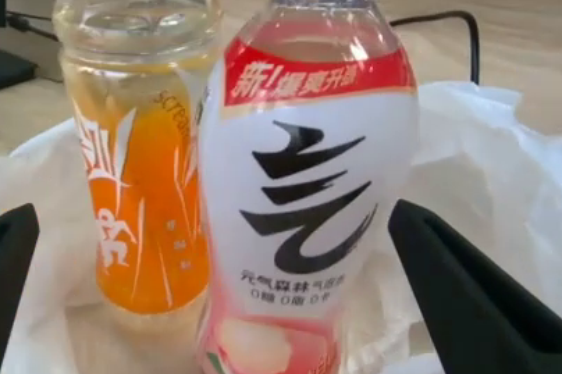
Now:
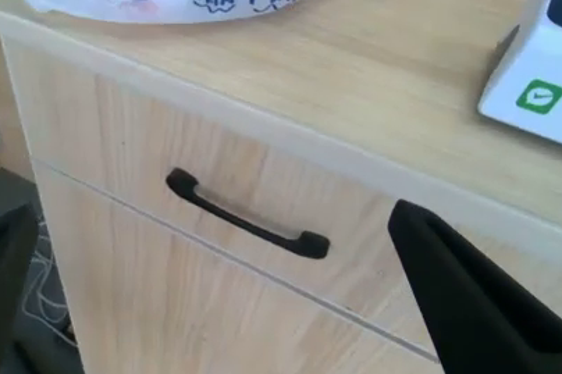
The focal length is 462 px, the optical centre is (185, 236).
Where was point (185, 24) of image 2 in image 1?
out of view
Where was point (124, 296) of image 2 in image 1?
out of view
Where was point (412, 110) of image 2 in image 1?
out of view
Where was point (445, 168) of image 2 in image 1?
out of view
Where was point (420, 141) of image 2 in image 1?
out of view
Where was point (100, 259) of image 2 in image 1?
out of view
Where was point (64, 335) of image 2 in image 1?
out of view
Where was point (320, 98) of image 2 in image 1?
out of view
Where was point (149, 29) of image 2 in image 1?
out of view
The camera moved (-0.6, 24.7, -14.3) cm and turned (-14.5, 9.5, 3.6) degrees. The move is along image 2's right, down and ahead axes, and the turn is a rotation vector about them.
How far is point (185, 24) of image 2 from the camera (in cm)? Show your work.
Same point in image 1: out of view, so can't triangulate
Estimated depth ~ 33.1 cm
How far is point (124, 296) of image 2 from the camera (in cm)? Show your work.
Same point in image 1: out of view, so can't triangulate
Estimated depth ~ 57.4 cm
